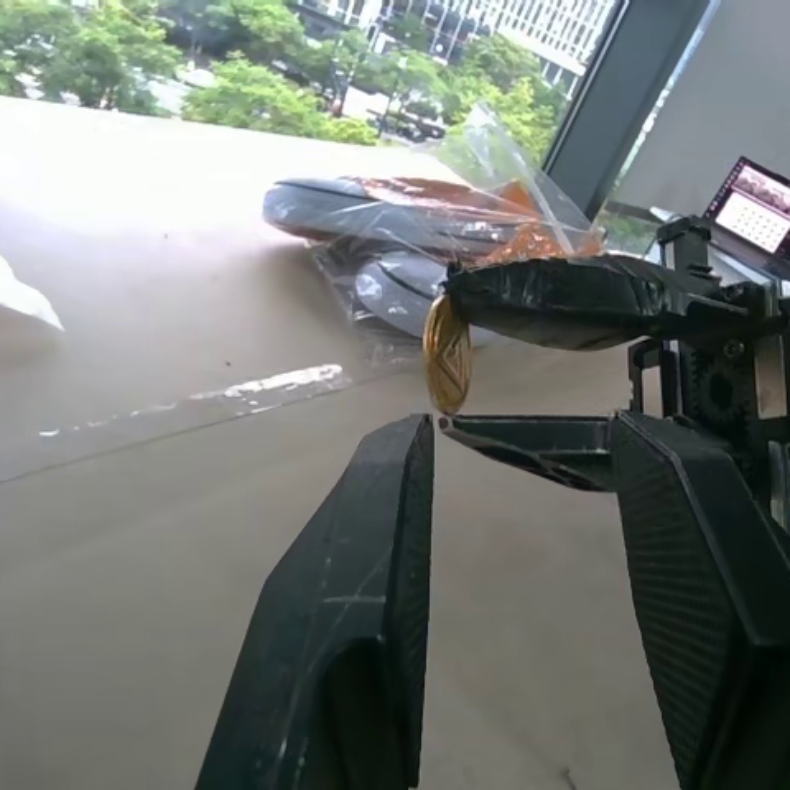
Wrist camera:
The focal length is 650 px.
### distance camera the gold coin
Use cm. Digits only.
13.6

### What's the real length of the gold coin, longest dimension? Use cm. Digits only.
2.5

